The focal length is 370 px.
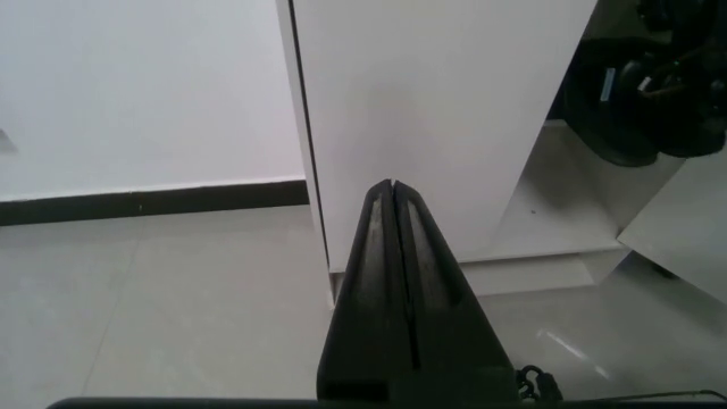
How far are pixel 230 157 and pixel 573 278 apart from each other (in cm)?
60.3

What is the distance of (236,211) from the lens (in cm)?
67.4

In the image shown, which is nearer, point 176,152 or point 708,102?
point 708,102

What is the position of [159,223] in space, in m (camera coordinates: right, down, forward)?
(-0.358, 0.025, 0.662)

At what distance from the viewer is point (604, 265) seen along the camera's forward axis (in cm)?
58.2

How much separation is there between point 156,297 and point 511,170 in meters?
0.55

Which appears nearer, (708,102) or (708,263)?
(708,102)

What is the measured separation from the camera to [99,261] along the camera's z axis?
0.62 metres

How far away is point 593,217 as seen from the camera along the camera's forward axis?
52.6cm

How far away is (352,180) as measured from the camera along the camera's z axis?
353 millimetres

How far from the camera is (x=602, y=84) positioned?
34.0cm

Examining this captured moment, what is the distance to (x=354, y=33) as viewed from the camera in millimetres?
250

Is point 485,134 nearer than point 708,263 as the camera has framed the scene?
Yes

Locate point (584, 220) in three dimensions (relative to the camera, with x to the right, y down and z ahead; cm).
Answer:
(32.6, 1.7, 52.5)

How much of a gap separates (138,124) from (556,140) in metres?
0.66

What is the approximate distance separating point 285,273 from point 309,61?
41.3 cm

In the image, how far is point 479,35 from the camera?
0.26 meters

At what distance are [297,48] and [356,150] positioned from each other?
10.2cm

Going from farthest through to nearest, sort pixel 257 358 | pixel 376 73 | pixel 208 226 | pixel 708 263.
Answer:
pixel 208 226 → pixel 257 358 → pixel 708 263 → pixel 376 73

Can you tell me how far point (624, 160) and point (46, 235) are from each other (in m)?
0.86

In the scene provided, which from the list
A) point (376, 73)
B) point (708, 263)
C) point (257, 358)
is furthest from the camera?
point (257, 358)

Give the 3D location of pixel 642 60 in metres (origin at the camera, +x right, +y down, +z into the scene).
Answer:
(0.259, -0.136, 0.329)

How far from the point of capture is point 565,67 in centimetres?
28.3
